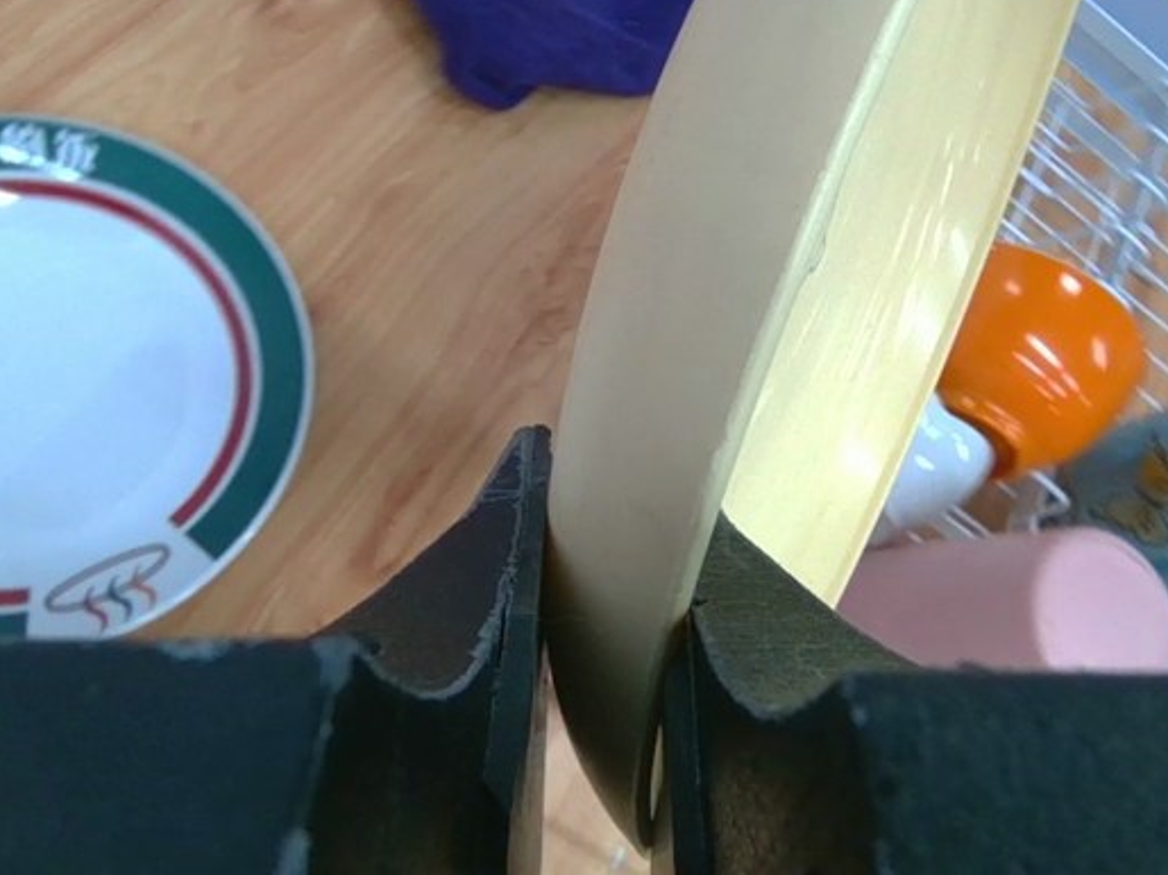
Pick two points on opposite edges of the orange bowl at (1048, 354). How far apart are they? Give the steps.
True span ≈ 8.2 cm
Opposite edges: (1000, 477), (1081, 275)
Span in the image = √((1081 − 1000)² + (477 − 275)²) = 218 px
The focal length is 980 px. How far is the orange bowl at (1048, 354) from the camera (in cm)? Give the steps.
Depth = focal length × true span / span in the image = 980 × 8.2 / 218 = 36.9 cm
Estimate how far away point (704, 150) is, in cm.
8.9
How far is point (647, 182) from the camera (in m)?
0.09
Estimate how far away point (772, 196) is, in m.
0.08
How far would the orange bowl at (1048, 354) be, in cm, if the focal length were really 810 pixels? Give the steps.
Depth = focal length × true span / span in the image = 810 × 8.2 / 218 = 30.5 cm
